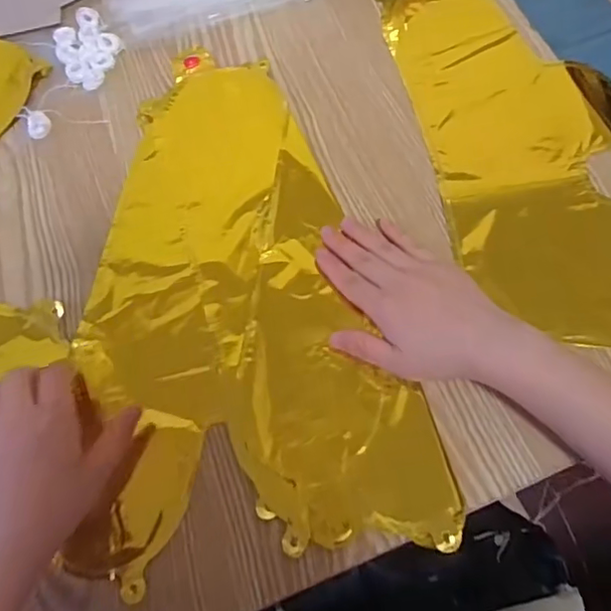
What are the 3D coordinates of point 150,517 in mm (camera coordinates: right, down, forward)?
(-102, 135, 425)

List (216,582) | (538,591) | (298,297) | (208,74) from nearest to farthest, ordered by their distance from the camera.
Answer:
1. (216,582)
2. (298,297)
3. (208,74)
4. (538,591)

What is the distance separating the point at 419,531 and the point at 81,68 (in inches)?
18.42

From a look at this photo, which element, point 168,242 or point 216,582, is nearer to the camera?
point 216,582

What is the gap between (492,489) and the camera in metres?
0.412

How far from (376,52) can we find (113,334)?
1.098ft

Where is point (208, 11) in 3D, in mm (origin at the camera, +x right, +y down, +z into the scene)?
(-96, -290, 548)

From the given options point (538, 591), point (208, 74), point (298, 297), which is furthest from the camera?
point (538, 591)

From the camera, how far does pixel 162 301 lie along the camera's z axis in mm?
463

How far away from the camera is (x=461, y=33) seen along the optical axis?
1.693 ft

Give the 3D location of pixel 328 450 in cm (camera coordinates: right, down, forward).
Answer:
(1.6, 9.3, 42.0)

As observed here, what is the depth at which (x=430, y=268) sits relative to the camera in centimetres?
43.2

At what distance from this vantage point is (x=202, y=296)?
46.1 centimetres

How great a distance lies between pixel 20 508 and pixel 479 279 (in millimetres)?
330

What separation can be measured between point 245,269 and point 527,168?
0.242 m

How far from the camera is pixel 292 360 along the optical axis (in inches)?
17.20

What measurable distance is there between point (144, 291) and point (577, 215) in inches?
13.48

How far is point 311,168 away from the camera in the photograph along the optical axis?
1.576 feet

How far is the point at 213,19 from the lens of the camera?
1.786ft

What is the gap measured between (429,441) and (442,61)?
323 millimetres

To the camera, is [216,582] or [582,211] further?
[582,211]

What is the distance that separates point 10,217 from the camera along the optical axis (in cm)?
49.2
